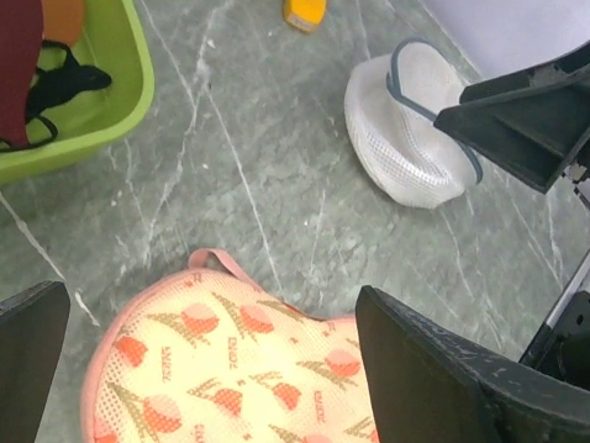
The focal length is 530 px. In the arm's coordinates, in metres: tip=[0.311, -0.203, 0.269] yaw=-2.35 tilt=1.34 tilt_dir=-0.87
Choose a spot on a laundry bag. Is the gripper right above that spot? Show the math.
Laundry bag: pixel (231, 436)
Spot straight below the gripper: (93, 393)
Gap right in the picture ≈ 0.094 m
Gap up in the picture ≈ -0.021 m
Picture right, in the arm's axes = (cos(yaw), sin(yaw)) = (cos(-2.35), sin(-2.35)) = (-0.703, -0.711)
Picture up, in the arm's axes = (-sin(yaw), cos(yaw)) = (0.711, -0.703)
Move = gap right * picture right + gap up * picture up = 0.094 * (-0.703, -0.711) + (-0.021) * (0.711, -0.703) = (-0.081, -0.052) m
Target = tip + move = (0.311, -0.203) + (-0.081, -0.052) = (0.230, -0.255) m
Length of the move = sqrt((-0.081)^2 + (-0.052)^2) = 0.096 m
Lined up (within 0.02 m)? 0.096 >= 0.02, so no
